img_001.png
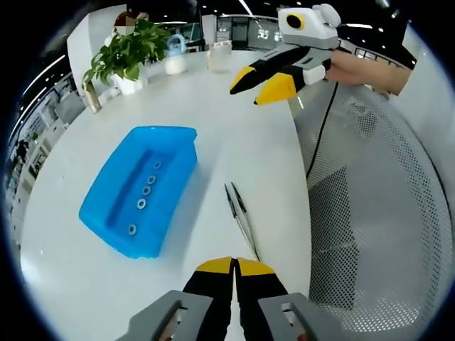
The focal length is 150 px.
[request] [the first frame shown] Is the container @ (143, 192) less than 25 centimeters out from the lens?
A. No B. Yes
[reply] B
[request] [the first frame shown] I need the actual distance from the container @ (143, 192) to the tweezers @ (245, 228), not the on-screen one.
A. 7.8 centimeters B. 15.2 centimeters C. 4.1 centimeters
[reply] B
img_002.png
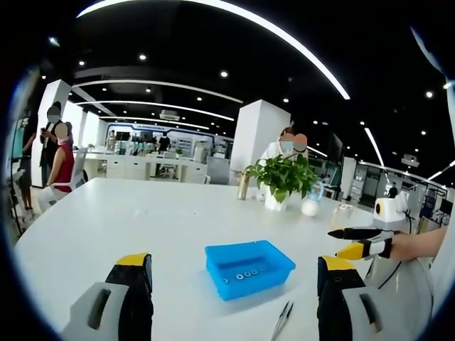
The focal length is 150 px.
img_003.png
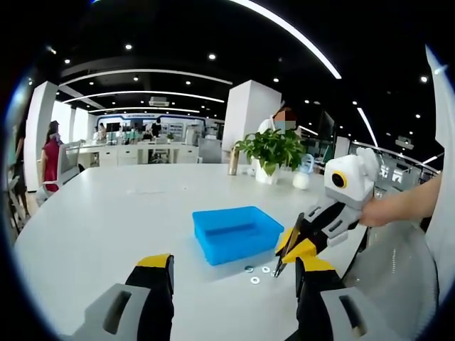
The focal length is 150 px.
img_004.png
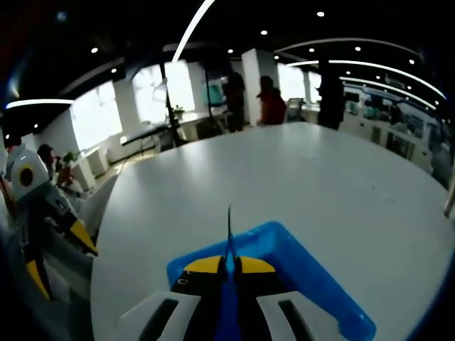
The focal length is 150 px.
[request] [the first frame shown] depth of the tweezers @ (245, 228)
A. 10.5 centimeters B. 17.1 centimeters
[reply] B
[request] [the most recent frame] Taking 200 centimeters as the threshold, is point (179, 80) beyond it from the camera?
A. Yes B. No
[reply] A
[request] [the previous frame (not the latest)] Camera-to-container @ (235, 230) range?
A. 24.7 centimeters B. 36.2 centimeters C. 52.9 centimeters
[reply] B
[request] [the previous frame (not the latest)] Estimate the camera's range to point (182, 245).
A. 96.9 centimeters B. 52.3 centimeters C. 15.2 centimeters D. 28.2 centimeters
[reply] D
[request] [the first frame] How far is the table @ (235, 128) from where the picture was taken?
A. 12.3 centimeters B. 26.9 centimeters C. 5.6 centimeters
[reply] B
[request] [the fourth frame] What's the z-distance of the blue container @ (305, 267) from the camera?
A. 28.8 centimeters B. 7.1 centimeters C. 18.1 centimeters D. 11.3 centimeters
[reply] D
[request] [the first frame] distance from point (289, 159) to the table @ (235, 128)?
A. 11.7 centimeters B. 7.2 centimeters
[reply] A
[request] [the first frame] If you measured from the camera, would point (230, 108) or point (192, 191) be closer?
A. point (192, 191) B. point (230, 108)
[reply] A
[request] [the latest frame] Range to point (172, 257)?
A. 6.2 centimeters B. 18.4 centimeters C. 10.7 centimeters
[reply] B
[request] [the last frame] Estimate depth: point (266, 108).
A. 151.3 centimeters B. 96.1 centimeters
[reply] A
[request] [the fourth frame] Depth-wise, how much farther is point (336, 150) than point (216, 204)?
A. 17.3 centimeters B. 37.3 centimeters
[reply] A
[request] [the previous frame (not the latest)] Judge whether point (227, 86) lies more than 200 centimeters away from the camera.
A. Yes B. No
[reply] A
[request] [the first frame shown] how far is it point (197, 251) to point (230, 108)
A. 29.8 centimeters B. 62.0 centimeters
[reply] A
